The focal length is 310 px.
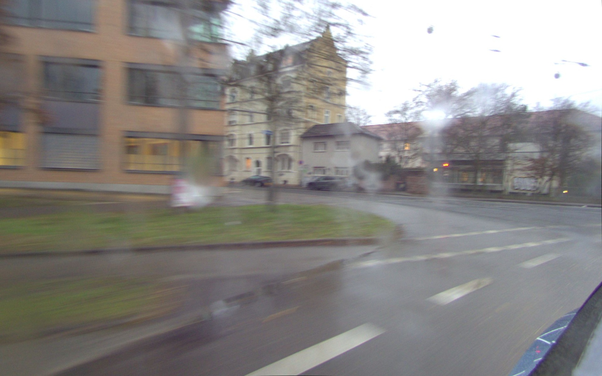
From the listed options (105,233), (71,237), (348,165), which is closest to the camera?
(71,237)

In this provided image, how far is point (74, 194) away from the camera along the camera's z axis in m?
14.2

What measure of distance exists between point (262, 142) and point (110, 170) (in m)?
30.3

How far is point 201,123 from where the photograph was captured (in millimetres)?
17031

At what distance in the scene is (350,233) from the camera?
7.73 m

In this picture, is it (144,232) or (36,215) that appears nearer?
(144,232)

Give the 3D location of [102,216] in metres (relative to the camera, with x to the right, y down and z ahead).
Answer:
(-5.39, 0.87, 8.63)

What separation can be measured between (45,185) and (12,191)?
2474mm

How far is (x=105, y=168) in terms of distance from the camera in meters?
16.5

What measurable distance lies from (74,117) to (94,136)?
141cm

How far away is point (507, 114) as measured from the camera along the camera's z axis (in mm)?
28241

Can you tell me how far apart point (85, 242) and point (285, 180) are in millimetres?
38019

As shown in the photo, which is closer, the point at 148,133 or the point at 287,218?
the point at 287,218

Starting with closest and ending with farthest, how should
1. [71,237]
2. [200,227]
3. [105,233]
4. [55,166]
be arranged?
[71,237], [105,233], [200,227], [55,166]

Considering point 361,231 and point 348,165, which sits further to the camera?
point 348,165

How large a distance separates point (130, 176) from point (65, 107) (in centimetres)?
478

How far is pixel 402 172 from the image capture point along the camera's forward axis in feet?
119

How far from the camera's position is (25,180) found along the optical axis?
16.1 metres

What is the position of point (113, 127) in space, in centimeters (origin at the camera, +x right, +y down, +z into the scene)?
(-974, -293, 1653)

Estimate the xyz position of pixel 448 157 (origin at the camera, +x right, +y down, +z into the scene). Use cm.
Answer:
(1713, -292, 3529)

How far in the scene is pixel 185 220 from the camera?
8.83 metres

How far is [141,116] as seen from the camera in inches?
655

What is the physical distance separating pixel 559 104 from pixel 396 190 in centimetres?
1627
